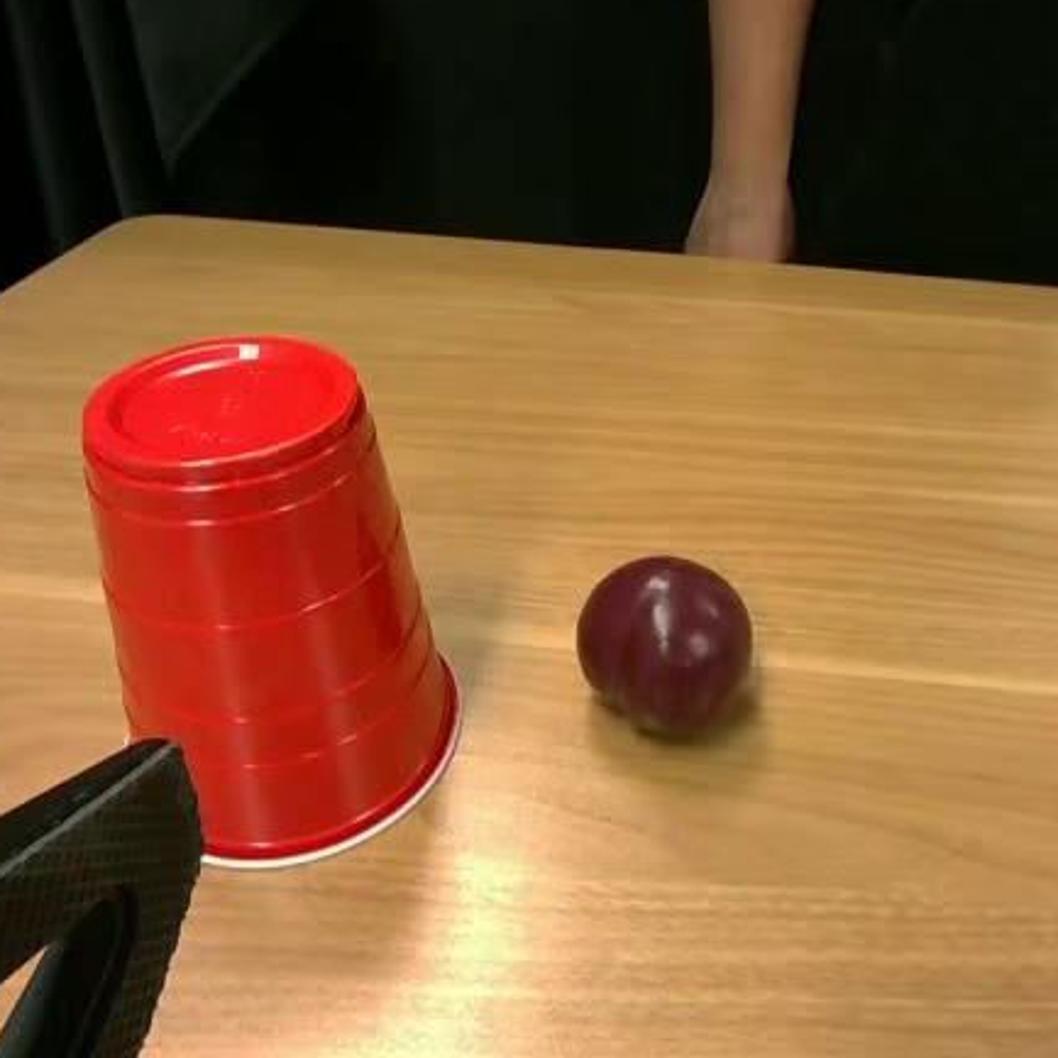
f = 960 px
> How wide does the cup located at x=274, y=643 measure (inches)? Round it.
3
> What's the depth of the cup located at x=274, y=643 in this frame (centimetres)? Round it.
22
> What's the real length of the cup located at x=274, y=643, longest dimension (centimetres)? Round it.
14
